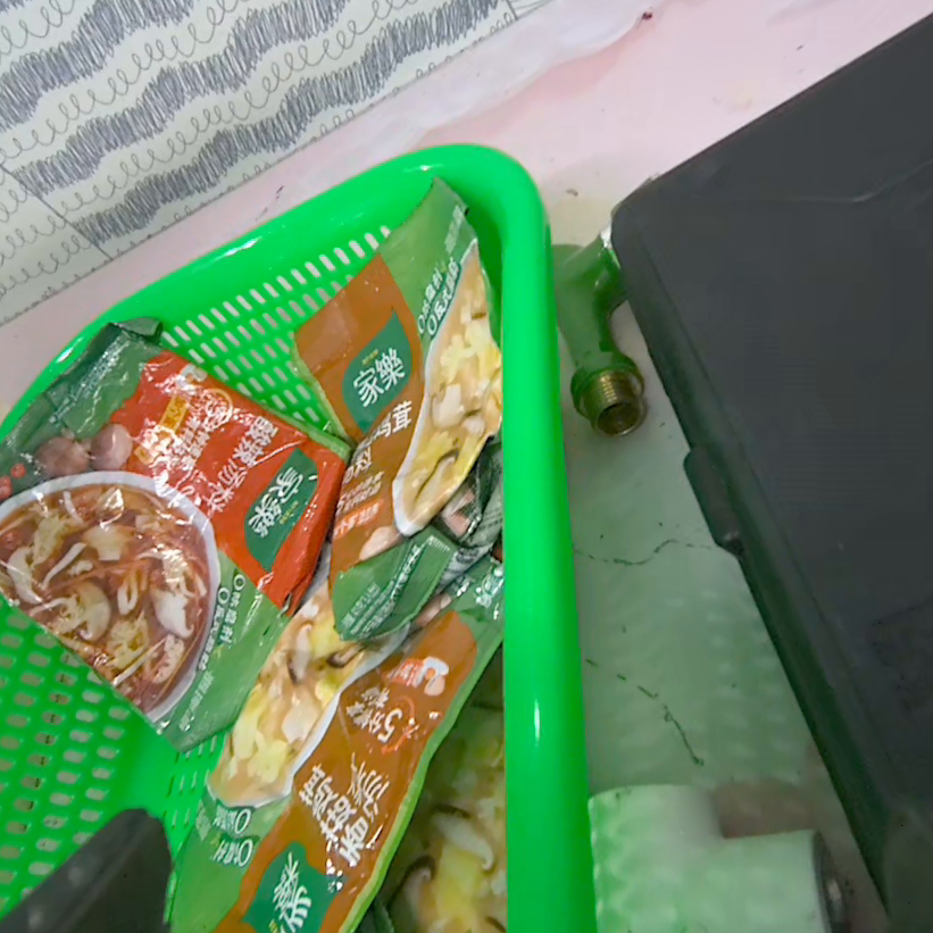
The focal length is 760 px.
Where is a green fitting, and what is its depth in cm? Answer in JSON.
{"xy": [590, 281], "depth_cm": 31.8}
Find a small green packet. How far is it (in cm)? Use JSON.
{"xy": [401, 360], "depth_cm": 30.6}
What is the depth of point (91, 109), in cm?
58.1
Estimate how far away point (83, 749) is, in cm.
30.4
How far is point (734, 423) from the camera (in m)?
0.200
